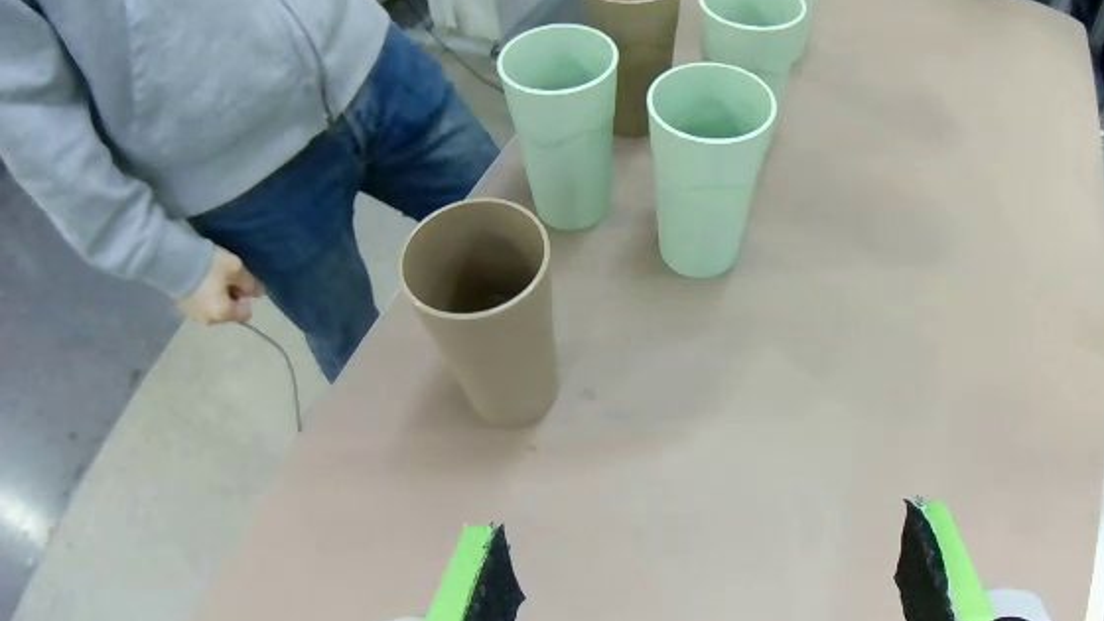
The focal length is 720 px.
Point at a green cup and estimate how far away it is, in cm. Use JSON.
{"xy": [558, 69], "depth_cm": 54.3}
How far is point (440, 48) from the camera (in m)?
2.349
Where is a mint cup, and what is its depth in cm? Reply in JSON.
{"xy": [763, 50], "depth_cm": 54.8}
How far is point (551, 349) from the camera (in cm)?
46.2
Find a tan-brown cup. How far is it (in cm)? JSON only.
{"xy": [476, 265], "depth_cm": 45.2}
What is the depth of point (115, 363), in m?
1.632
